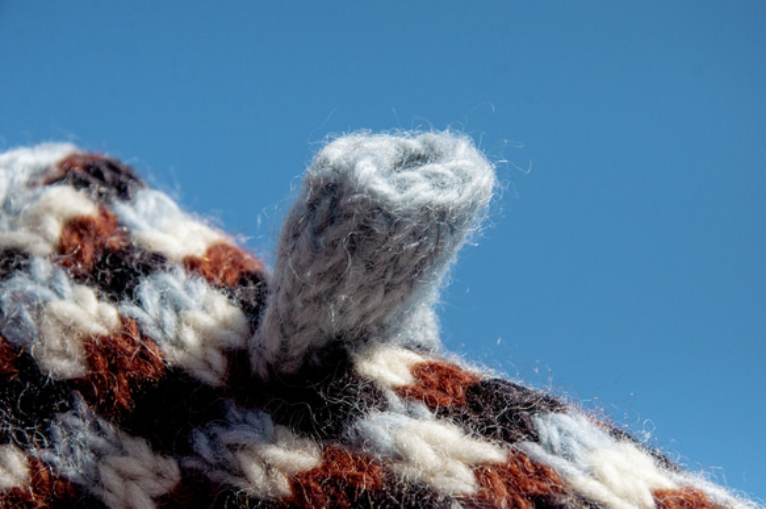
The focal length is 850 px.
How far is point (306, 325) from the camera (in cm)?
11.6
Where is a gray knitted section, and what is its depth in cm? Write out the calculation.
Position in the image: (371, 243)
Edges: (263, 375), (460, 136)
Size in pixels = sqrt((460 - 263)^2 + (375 - 136)^2) = 310 px
Actual size ≈ 4.0 cm
Depth = focal length * actual size / size in pixels = 850 * 4.0 / 310 = 11.0 cm
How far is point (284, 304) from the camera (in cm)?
11.5
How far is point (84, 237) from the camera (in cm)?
14.2
